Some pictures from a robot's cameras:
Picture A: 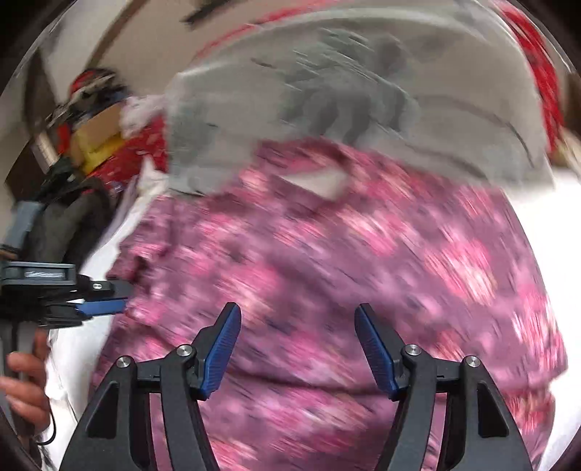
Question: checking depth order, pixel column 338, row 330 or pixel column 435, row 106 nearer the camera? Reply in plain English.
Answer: Between pixel column 435, row 106 and pixel column 338, row 330, the nearer to the camera turns out to be pixel column 338, row 330.

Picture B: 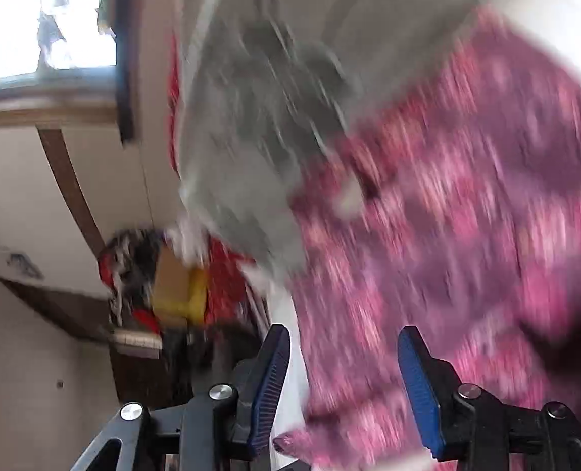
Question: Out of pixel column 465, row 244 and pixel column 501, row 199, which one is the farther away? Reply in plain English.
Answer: As for pixel column 465, row 244 and pixel column 501, row 199, the farther away is pixel column 465, row 244.

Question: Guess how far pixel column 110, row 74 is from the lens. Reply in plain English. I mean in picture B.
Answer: In camera coordinates, pixel column 110, row 74 has a depth of 70.9 centimetres.

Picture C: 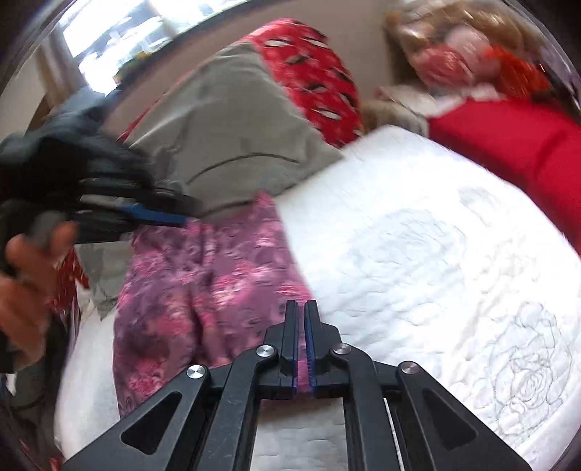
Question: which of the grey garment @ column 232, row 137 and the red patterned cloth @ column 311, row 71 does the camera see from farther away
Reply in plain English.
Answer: Between the grey garment @ column 232, row 137 and the red patterned cloth @ column 311, row 71, the greater distance from the camera belongs to the red patterned cloth.

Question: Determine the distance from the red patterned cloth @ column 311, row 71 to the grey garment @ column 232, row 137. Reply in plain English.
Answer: The distance separating the red patterned cloth @ column 311, row 71 and the grey garment @ column 232, row 137 is roughly 23.2 centimetres.

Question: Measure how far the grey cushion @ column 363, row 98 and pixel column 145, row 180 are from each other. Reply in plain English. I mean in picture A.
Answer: From the grey cushion @ column 363, row 98 to pixel column 145, row 180 it is 65.5 centimetres.

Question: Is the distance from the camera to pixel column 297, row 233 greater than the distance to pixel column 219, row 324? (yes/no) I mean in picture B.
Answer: no

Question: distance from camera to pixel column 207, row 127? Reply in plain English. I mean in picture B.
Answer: Pixel column 207, row 127 has a depth from the camera of 36.1 centimetres.

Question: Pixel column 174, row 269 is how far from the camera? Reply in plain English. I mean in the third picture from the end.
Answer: The range from the camera to pixel column 174, row 269 is 23.0 centimetres.

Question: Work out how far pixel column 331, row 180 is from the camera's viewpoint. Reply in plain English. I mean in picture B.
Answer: The distance between the lens and pixel column 331, row 180 is 31.9 centimetres.

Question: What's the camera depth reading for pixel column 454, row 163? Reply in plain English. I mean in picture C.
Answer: The depth of pixel column 454, row 163 is 21.5 centimetres.

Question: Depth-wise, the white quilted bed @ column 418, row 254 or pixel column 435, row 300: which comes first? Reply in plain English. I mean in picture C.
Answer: Measured from the camera, the closer of the white quilted bed @ column 418, row 254 and pixel column 435, row 300 is pixel column 435, row 300.

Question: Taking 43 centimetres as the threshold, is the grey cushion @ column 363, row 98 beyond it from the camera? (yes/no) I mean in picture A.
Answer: no

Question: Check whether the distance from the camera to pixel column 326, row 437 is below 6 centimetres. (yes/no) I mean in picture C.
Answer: no

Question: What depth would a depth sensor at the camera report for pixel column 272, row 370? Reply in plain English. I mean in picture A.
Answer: The distance between the lens and pixel column 272, row 370 is 13.3 centimetres.

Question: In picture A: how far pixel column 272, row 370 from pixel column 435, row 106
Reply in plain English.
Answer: From pixel column 272, row 370 to pixel column 435, row 106 it is 28.9 centimetres.

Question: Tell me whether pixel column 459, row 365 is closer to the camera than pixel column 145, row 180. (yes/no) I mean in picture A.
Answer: yes

